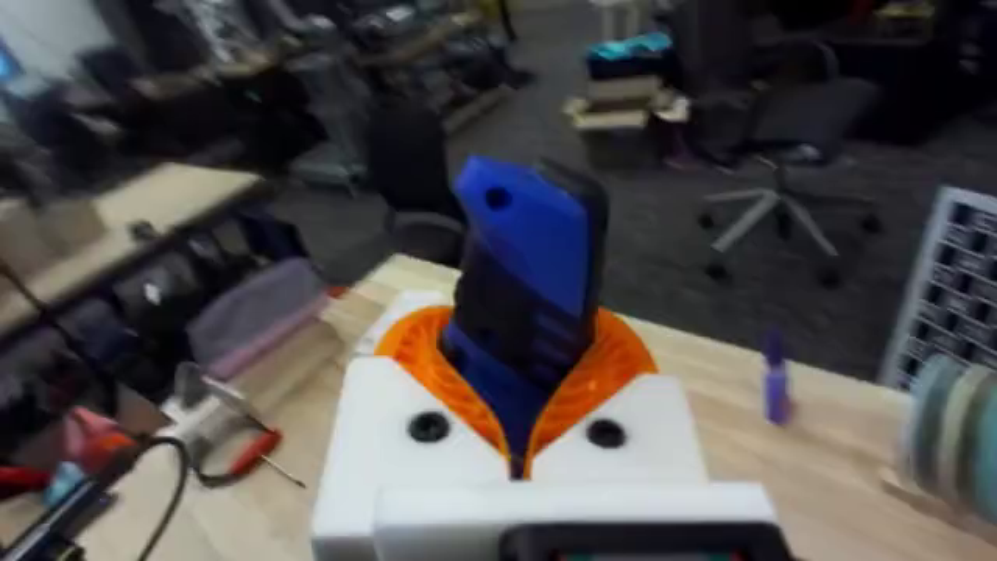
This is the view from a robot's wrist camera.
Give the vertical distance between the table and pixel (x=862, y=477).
approx. 0.0 cm
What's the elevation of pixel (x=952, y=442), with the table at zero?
approx. 9.1 cm
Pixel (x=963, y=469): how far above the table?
approx. 7.5 cm
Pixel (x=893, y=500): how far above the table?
approx. 0.0 cm
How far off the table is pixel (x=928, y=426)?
approx. 9.4 cm
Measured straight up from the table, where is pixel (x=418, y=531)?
approx. 45.7 cm
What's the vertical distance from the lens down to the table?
approx. 52.4 cm
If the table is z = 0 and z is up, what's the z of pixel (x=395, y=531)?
approx. 45.7 cm
